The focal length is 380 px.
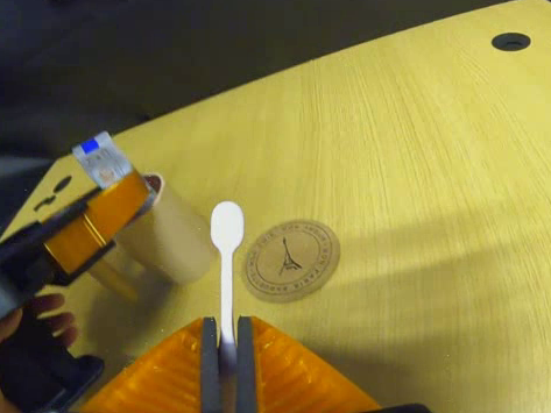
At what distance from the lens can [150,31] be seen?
0.503 meters

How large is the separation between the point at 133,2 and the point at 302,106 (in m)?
0.313

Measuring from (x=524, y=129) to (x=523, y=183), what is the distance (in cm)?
7.3

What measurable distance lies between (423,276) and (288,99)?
36.0 centimetres

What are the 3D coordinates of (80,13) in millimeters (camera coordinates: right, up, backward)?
(-297, 341, -455)

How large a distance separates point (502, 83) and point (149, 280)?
46.2 centimetres

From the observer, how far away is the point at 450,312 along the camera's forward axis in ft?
0.754

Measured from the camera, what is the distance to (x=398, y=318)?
0.804 ft

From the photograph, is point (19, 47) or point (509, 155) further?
point (19, 47)

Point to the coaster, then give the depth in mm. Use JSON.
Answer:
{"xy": [290, 260], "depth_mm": 323}

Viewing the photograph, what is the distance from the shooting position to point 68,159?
731 mm

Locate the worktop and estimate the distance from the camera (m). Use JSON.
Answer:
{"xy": [513, 220], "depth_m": 0.249}

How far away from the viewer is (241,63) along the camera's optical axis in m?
0.573

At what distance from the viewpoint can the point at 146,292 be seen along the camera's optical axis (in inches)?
14.60

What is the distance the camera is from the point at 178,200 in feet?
1.067

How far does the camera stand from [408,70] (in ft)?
1.448

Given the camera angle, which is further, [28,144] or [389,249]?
[28,144]

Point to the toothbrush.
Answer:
[226,261]

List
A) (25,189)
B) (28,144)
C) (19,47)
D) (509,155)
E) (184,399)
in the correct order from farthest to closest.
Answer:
(25,189)
(28,144)
(19,47)
(509,155)
(184,399)

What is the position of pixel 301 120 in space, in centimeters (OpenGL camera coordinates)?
(3.5, 12.3, -46.7)
